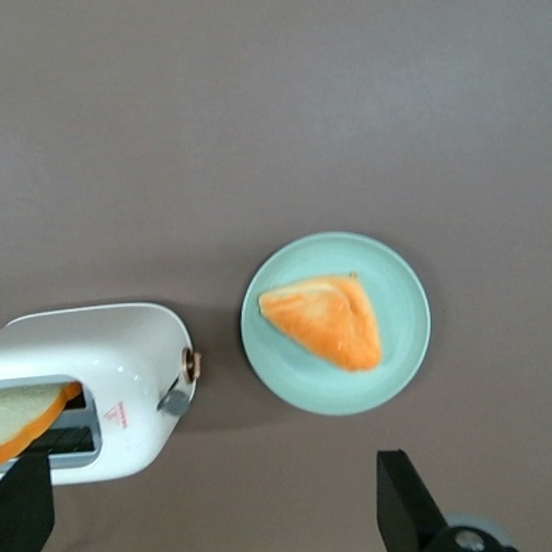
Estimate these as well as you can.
How far off is the toaster button from whoever took this picture? In centimetres, please. A rough figure will do. Don't use digits. Forty-eight centimetres.
How far in front of the end effector tip, along its axis, is the plated pastry? In centimetres, please. A rough figure will do. Don't use digits. Forty centimetres.
Need the left-right offset of the toaster button wrt the fingertips. In centimetres, please. A rough figure will do. Don't use digits. Left six centimetres.
